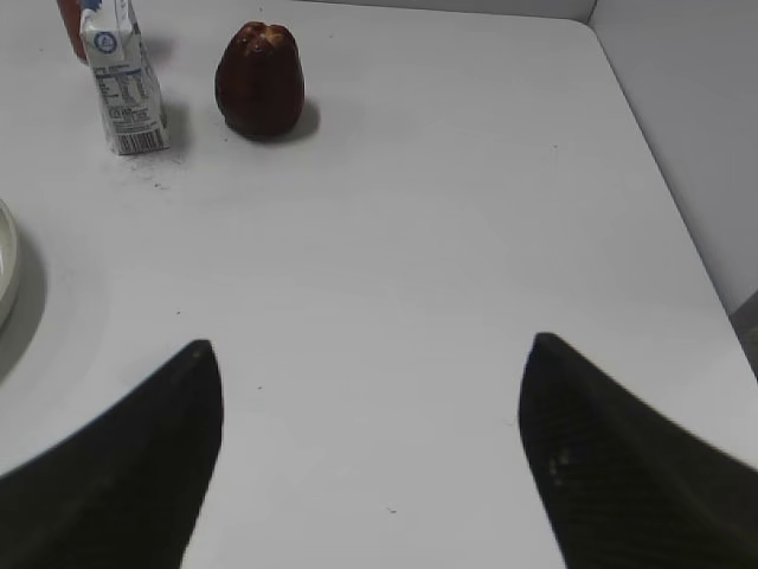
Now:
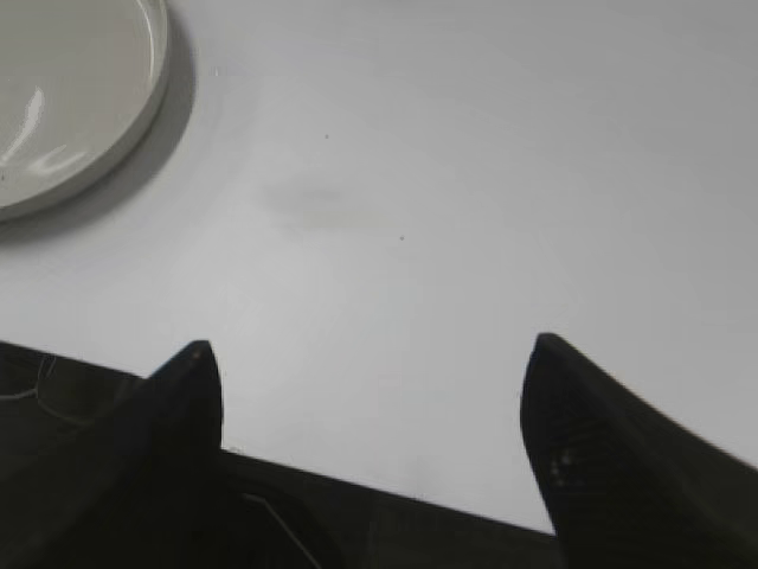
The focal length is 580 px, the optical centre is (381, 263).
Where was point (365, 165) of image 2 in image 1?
[217, 335]
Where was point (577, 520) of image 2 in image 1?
on the gripper
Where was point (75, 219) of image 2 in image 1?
out of view
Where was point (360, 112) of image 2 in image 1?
[209, 291]
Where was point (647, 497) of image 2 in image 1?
on the gripper
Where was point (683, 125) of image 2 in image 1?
[476, 263]
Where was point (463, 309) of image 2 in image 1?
[325, 447]
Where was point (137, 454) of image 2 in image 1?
on the gripper
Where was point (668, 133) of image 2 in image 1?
[466, 270]
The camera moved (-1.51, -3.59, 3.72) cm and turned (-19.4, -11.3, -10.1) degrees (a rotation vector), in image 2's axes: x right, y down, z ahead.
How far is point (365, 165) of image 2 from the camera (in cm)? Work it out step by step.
Match in image 1: (217, 335)
Lens distortion: small
Corrected for the turn = (217, 335) rotated by (19.4, 11.3, 10.1) degrees = (341, 118)
Shift in y = 118 − 165 = -47 px
Pixels from centre = 118 − 263 = -145 px
Depth = (focal length × move down − pixels from centre × move ahead) / shift = (580 × (-3.59) − (-145) × 3.72) / (-47) = (-2082.2 − (-539.4)) / (-47) = -1542.8 / (-47) = 32.8 cm
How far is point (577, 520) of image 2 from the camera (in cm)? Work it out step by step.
Match in image 1: it moves with the camera, so can't triangulate
Depth ≈ 9.7 cm
